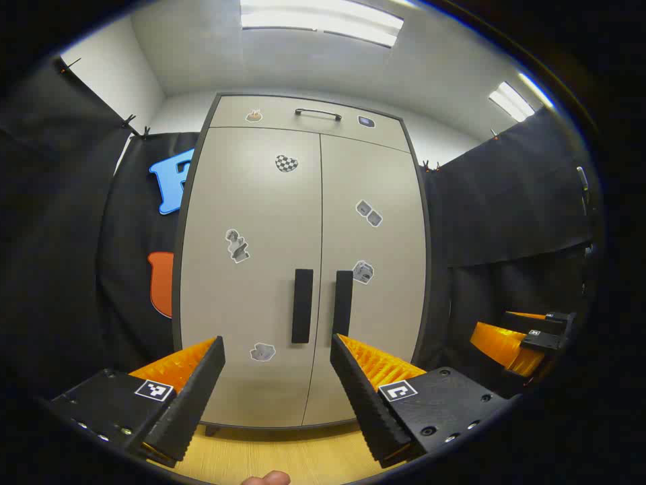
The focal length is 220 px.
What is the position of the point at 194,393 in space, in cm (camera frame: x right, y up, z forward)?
(-5.5, -8.1, 6.3)

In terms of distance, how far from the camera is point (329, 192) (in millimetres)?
409

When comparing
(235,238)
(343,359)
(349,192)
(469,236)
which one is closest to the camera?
(343,359)

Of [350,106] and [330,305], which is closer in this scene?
[330,305]

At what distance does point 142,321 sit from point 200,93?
188.2cm

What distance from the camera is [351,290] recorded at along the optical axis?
36.0 centimetres

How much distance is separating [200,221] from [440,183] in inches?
57.42

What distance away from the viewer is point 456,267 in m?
1.078

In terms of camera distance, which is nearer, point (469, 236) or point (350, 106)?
point (350, 106)

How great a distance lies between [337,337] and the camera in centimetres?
14.8

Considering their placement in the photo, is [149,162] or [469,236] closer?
[149,162]

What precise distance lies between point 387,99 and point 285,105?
1.912m

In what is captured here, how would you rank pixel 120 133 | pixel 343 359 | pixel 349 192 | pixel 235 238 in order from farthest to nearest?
1. pixel 120 133
2. pixel 349 192
3. pixel 235 238
4. pixel 343 359

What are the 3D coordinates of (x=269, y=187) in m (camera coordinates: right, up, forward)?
(-0.096, 0.116, 0.377)

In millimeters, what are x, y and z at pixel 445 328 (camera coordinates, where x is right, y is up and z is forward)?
(764, -563, 1046)

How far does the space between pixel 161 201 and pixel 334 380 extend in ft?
3.162

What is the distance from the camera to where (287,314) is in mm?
352

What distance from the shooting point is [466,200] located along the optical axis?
107.4 cm

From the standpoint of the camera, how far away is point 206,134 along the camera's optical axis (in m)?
0.356

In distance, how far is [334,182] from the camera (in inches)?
16.40

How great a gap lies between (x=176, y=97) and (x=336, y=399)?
2258 mm

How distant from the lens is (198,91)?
113.0cm

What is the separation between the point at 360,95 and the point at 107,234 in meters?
2.314
